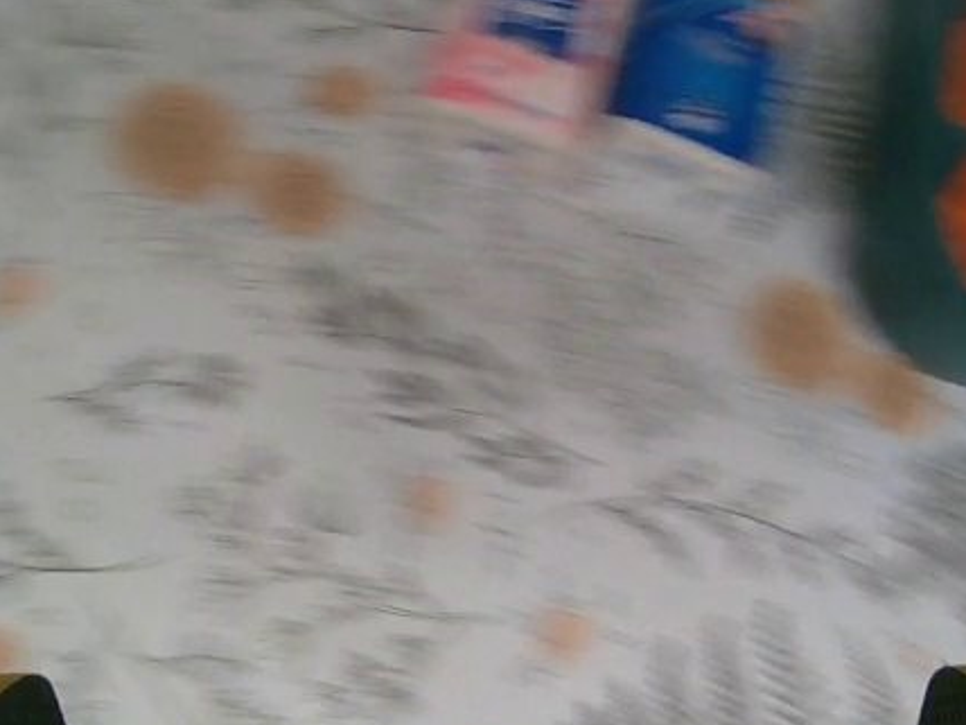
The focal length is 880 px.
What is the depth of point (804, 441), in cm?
29.8
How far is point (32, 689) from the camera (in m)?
0.089
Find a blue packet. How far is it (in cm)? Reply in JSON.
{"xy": [718, 14], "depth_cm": 28.7}
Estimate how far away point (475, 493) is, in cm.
27.4
